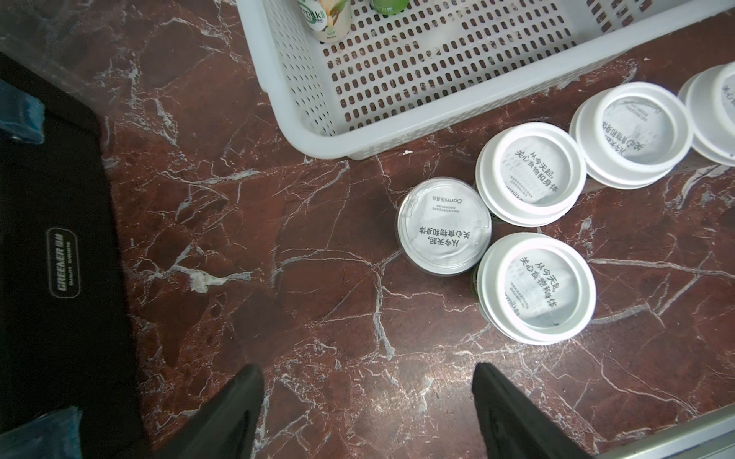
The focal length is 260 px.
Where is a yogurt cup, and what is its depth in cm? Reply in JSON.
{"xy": [442, 220], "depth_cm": 20.4}
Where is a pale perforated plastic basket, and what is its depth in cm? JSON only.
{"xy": [419, 69], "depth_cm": 27.9}
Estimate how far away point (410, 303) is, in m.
0.25
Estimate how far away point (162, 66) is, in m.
0.31
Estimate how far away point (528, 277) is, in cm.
18.1
